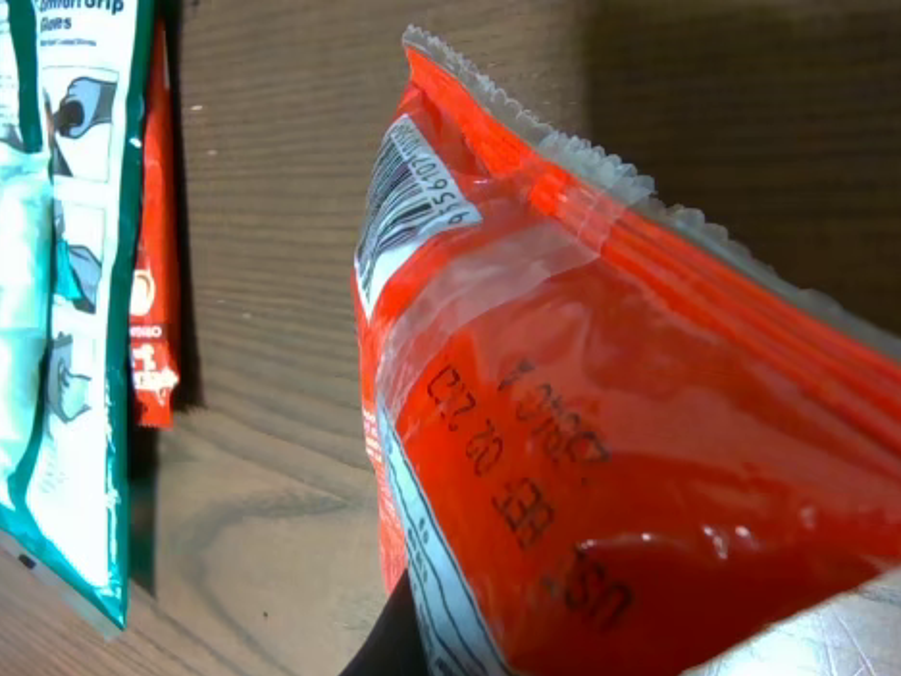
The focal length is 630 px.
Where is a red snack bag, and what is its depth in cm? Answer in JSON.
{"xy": [156, 291], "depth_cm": 22.1}
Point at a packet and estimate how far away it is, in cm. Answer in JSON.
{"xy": [670, 451], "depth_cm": 6.6}
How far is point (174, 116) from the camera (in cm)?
22.4
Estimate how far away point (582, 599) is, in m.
0.061
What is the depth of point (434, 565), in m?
0.070
